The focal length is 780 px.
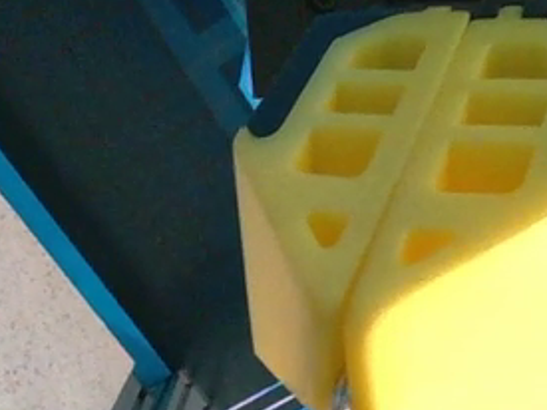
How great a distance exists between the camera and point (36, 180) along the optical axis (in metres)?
0.694

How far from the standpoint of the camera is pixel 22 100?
0.675m

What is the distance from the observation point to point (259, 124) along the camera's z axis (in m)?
0.109

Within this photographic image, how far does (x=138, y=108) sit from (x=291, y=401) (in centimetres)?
30.4

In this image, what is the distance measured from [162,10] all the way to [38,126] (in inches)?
5.79

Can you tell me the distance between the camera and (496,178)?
93 millimetres

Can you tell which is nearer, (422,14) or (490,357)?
(490,357)

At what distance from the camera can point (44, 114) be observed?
0.677 meters

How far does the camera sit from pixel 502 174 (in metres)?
0.092

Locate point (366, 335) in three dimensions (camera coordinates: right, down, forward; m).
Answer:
(0.010, 0.013, 0.078)

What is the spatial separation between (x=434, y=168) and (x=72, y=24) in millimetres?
606

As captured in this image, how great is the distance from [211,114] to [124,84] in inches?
3.01

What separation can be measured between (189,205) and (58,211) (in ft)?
0.390

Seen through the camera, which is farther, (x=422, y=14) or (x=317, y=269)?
(x=422, y=14)

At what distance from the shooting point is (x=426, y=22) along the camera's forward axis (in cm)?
12.1

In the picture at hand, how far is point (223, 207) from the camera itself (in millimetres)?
684

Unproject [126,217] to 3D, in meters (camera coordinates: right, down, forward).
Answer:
(-0.130, 0.013, 0.695)

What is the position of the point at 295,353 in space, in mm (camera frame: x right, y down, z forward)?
(3, 17, 89)

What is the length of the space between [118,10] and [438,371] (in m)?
0.607

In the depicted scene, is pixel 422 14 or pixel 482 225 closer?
pixel 482 225

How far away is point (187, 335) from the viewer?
2.367 feet
